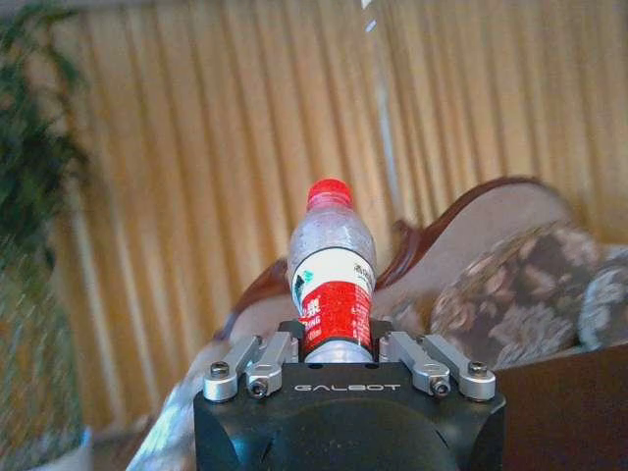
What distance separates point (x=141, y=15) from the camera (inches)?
81.1in.

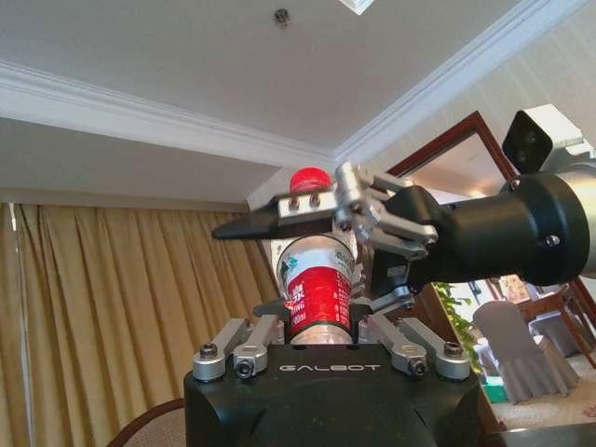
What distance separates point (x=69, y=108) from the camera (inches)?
60.6in.

